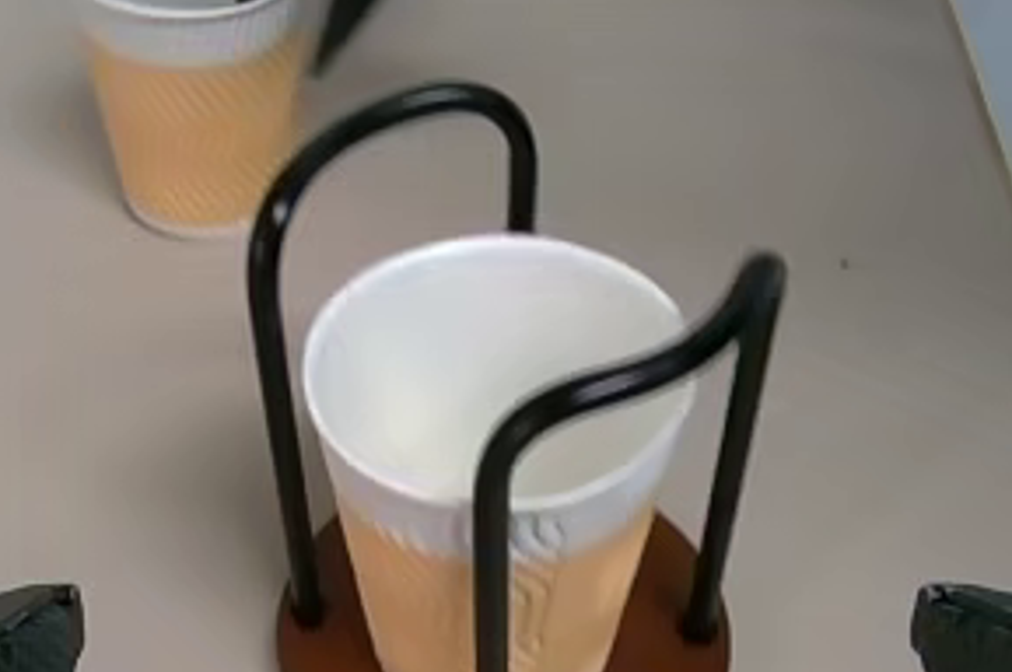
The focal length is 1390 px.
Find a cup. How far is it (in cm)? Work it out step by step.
Location: (194, 68)
Endpoints: (92, 59), (302, 59)
Size in pixels = 302 - 92 = 210 px
Actual size ≈ 6.0 cm
Depth = focal length * actual size / size in pixels = 1390 * 6.0 / 210 = 39.7 cm
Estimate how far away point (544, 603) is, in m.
0.264
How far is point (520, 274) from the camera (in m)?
0.278
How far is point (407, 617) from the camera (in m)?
0.280
